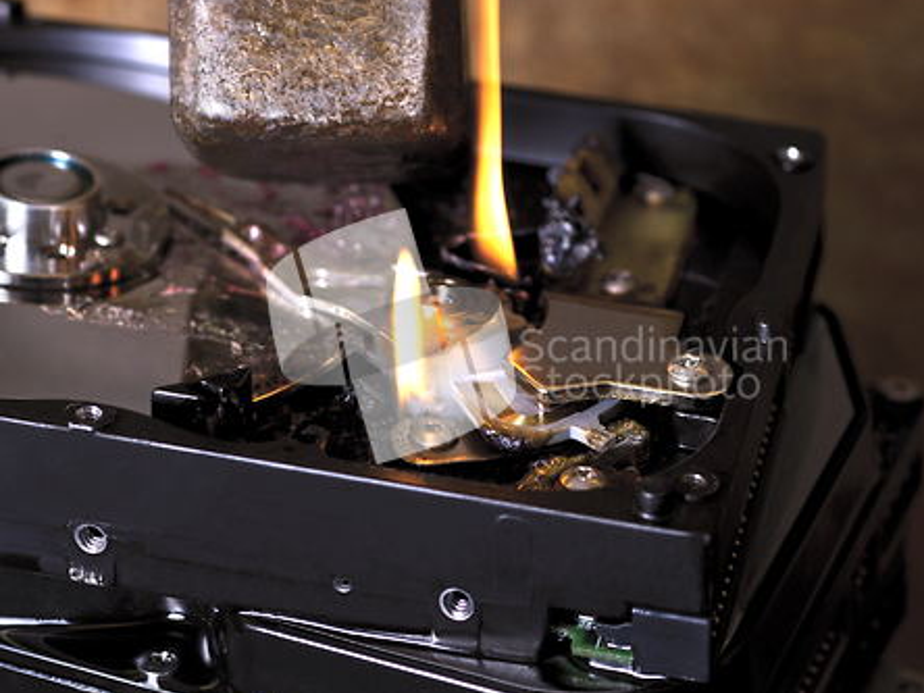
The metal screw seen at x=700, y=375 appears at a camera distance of 23.1 cm.
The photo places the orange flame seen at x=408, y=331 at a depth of 23.7 cm.
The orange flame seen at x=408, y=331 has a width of 0.3 cm.
